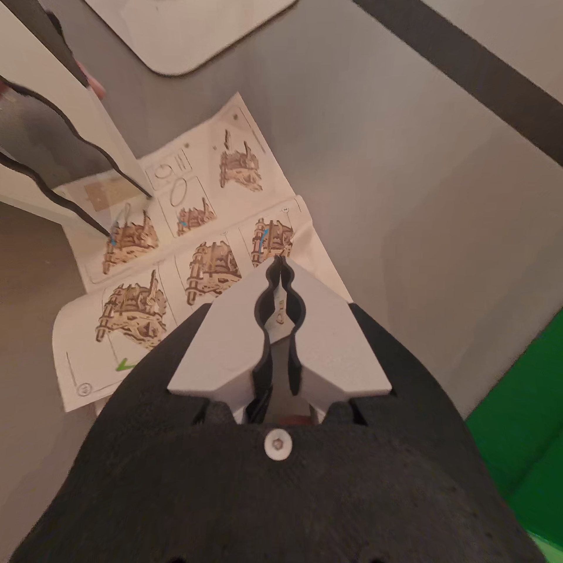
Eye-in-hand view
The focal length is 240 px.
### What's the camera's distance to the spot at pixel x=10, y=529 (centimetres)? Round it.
14 centimetres or so.

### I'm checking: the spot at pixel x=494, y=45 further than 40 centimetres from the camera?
no

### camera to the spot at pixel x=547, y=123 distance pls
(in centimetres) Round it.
Its depth is about 19 centimetres.

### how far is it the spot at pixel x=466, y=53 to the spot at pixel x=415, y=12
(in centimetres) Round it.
Best guess: 6 centimetres.

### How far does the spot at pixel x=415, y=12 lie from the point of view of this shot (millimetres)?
215 millimetres or so.

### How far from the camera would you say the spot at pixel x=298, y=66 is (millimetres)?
Estimated at 205 millimetres.

